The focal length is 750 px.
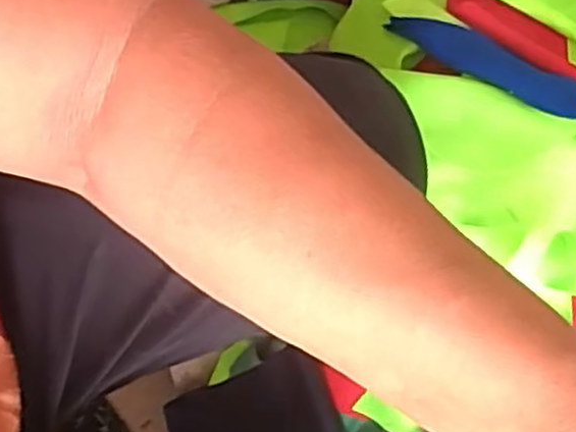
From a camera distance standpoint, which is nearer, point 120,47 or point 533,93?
point 120,47

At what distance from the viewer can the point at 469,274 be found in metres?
0.214

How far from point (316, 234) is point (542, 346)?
73mm

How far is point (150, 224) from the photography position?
0.836 ft

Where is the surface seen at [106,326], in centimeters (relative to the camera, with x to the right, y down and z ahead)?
(-8.4, 5.1, 35.0)

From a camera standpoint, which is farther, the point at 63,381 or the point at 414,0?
the point at 414,0

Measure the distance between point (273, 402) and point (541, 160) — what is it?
0.317 m

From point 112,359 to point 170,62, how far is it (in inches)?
6.70

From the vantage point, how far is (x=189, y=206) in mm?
241

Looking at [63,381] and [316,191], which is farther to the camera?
[63,381]

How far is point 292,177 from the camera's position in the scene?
8.93 inches

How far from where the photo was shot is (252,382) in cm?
66.0

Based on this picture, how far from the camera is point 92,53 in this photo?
0.792 feet

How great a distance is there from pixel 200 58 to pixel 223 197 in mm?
45

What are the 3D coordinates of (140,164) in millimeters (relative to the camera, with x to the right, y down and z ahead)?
(-47, -16, 245)

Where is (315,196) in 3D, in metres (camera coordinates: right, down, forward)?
(0.008, -0.006, 0.225)

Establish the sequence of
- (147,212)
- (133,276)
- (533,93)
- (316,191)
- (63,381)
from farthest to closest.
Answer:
(533,93) > (63,381) > (133,276) > (147,212) > (316,191)

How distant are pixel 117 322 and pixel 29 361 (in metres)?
0.065

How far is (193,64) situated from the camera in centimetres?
24.0

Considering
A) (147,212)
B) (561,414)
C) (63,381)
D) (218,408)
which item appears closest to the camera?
(561,414)

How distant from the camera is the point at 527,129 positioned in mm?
490

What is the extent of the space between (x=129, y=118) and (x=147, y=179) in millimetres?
20

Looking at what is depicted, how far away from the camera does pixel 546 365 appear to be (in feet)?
0.653
